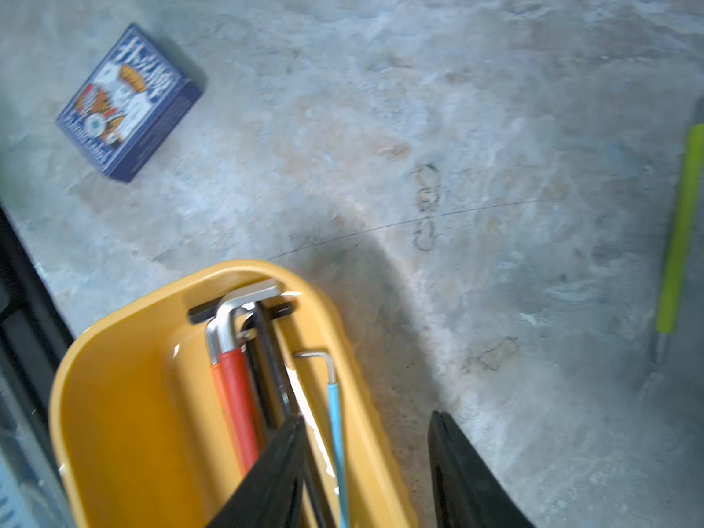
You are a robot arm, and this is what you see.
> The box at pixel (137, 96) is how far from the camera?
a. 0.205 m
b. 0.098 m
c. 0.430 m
a
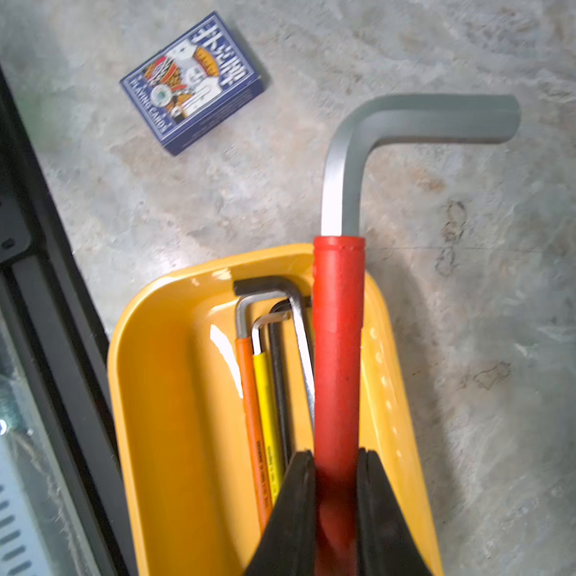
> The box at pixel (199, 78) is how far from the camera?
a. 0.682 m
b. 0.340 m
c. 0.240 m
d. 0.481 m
c
